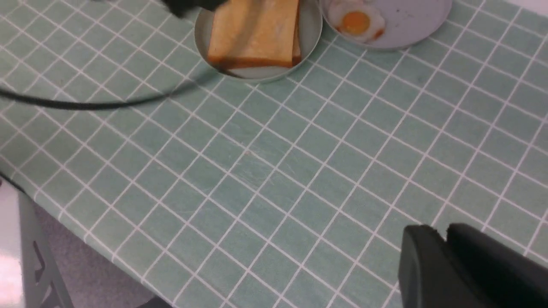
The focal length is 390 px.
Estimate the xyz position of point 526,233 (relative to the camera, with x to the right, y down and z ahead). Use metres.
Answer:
(0.275, 0.082, 0.440)

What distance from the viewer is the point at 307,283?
0.44 meters

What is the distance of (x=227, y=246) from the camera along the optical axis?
1.529ft

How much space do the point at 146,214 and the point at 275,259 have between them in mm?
175

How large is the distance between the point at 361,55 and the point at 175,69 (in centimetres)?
27.1

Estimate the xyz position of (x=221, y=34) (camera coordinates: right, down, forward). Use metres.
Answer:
(-0.083, -0.172, 0.530)

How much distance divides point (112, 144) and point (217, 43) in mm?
201

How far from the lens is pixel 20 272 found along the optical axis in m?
0.50

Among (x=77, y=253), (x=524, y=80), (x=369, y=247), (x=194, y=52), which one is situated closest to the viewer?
(x=369, y=247)

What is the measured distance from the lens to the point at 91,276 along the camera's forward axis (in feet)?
4.38

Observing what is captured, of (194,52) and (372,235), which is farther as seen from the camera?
(194,52)

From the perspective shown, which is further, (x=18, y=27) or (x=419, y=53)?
(x=18, y=27)

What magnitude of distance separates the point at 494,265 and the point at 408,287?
0.02 m

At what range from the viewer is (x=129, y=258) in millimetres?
472

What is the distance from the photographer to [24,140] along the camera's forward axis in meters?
0.55

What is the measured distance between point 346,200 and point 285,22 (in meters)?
0.26

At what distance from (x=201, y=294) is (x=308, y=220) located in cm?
15.0

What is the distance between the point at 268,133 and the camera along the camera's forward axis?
0.52m

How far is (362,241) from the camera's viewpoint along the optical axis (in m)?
0.45

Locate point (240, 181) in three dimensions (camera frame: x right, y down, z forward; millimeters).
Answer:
(-54, 26, 497)

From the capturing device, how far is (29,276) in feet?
1.75

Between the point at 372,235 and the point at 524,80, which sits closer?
the point at 372,235

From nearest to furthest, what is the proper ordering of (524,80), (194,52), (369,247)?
1. (369,247)
2. (524,80)
3. (194,52)
